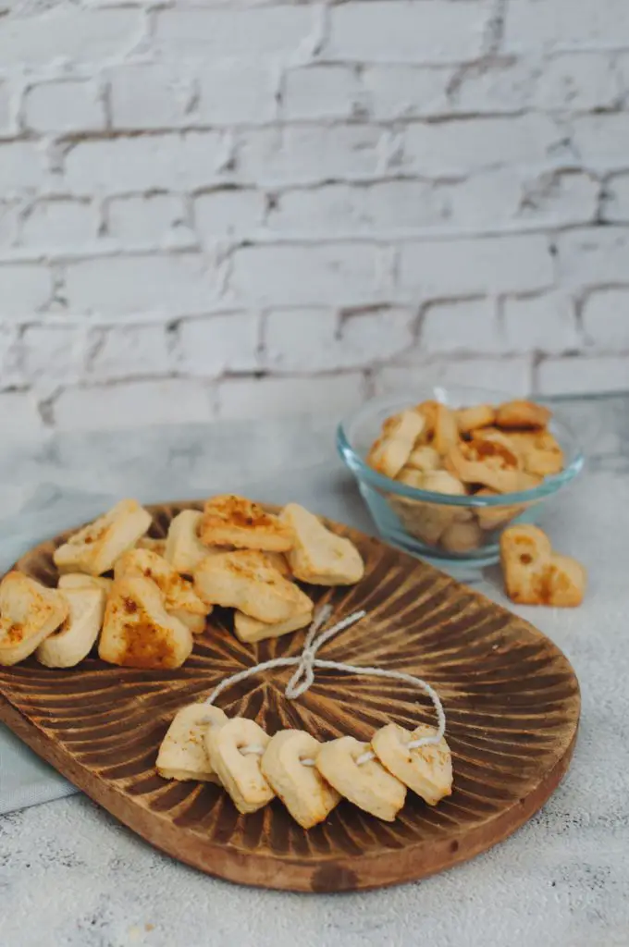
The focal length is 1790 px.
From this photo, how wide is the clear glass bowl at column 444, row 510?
4 in wide.
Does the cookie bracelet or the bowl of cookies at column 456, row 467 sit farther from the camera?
Farther: the bowl of cookies
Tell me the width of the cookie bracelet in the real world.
I'd estimate 4 in.
